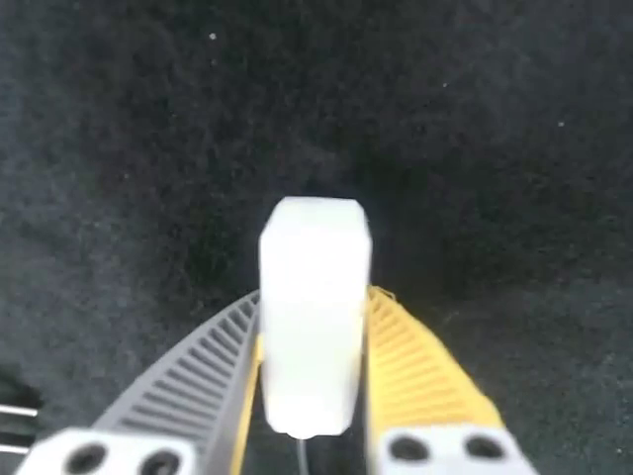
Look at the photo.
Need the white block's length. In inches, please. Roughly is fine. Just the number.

2

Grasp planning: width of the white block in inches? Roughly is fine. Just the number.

1

